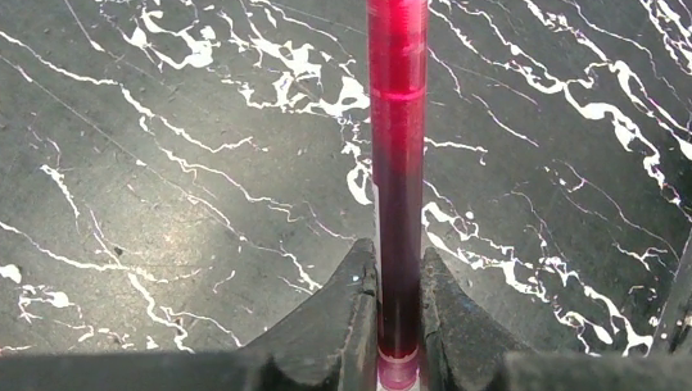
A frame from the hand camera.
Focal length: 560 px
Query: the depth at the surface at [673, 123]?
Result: 38.4 centimeters
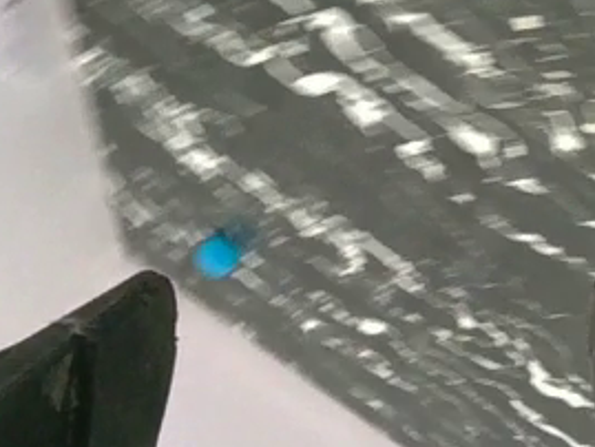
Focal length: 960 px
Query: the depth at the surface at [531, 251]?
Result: 43.7 centimeters
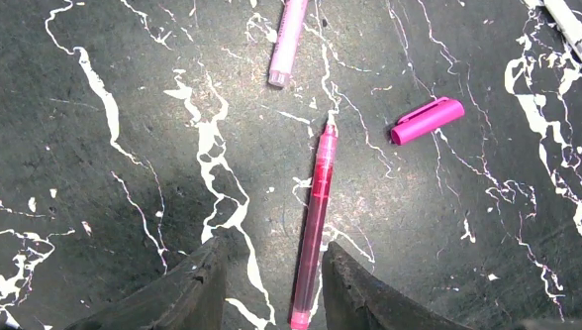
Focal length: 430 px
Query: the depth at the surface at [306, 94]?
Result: 23.8 centimeters
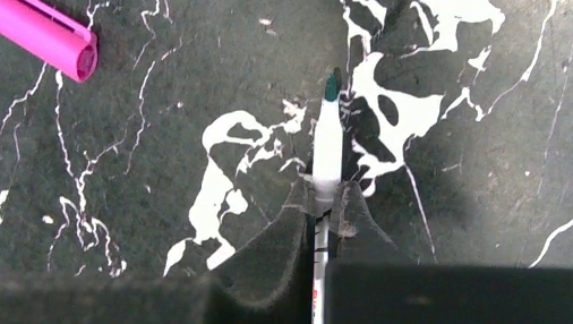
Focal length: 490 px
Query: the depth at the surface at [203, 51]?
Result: 14.8 centimeters
